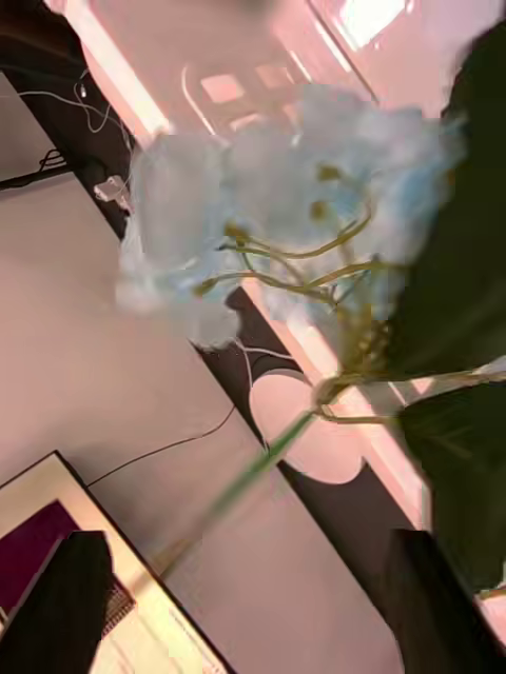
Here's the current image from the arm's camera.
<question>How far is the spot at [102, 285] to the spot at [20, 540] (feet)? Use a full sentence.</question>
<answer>The actual distance between the spot at [102, 285] and the spot at [20, 540] is close to 3.2 feet.</answer>
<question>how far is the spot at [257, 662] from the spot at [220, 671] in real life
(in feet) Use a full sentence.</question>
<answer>Measured in 3D, the distance from the spot at [220, 671] to the spot at [257, 662] is 1.8 feet.</answer>
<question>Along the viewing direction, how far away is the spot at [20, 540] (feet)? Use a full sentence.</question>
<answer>From the lens, the spot at [20, 540] is about 4.0 feet away.</answer>
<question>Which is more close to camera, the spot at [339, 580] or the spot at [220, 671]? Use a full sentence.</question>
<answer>Measured from the camera, the closer of the spot at [339, 580] and the spot at [220, 671] is the spot at [220, 671].</answer>
